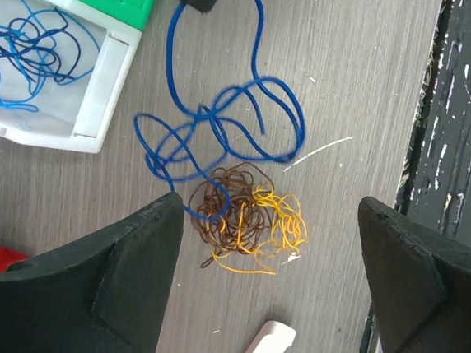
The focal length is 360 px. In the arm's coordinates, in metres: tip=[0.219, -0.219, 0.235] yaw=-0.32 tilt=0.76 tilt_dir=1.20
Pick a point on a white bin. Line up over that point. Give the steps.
White bin: pixel (67, 127)
Going straight down, the gripper lands at: (261, 150)
Gap right in the image ≈ -0.183 m
Gap up in the image ≈ 0.026 m
Image right, in the arm's axes = (cos(yaw), sin(yaw)) = (cos(-0.32), sin(-0.32)) = (0.949, -0.315)
Image up, in the arm's axes = (-sin(yaw), cos(yaw)) = (0.315, 0.949)
Move = gap right × image right + gap up × image up = -0.183 × (0.949, -0.315) + 0.026 × (0.315, 0.949) = (-0.165, 0.082) m
Goal = tip + move = (0.219, -0.219) + (-0.165, 0.082) = (0.054, -0.137) m
Length of the move = √((-0.165)² + 0.082²) = 0.184 m
Lined up to begin with (within 0.02 m)? 0.184 ≥ 0.02, so no
